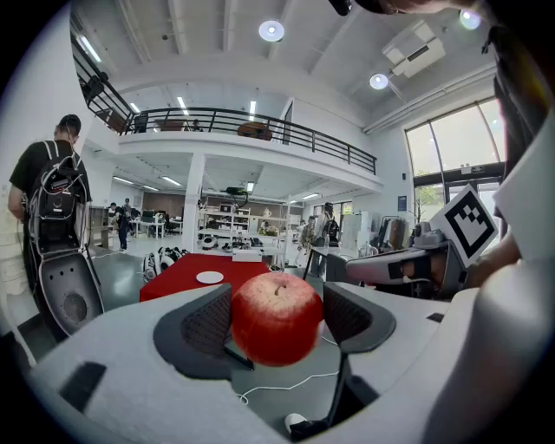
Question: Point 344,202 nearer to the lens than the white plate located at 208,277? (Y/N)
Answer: N

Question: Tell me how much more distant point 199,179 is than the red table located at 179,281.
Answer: About 6.0 ft

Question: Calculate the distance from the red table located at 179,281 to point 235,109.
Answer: About 20.2 ft

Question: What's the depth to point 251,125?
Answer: About 9.1 ft

